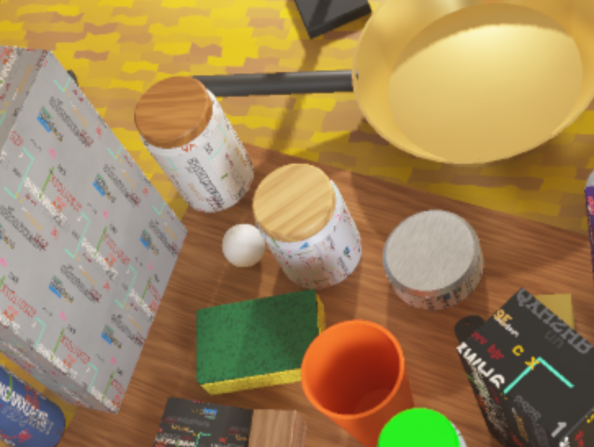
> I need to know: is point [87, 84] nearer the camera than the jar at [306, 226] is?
no
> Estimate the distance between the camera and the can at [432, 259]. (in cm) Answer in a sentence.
The can at [432, 259] is at a depth of 94.0 cm.
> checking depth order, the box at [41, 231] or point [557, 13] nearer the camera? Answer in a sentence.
For the box at [41, 231] versus point [557, 13], closer to the camera is the box at [41, 231].
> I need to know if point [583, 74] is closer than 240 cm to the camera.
yes
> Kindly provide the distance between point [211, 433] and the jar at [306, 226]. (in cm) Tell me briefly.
Straight-line distance, point [211, 433] to the jar at [306, 226]: 19.4 cm.
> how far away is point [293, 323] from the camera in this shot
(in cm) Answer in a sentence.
The distance from the camera to point [293, 323] is 95.0 cm.
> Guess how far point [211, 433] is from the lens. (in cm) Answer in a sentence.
Along the camera's viewing axis, point [211, 433] is 92.9 cm out.
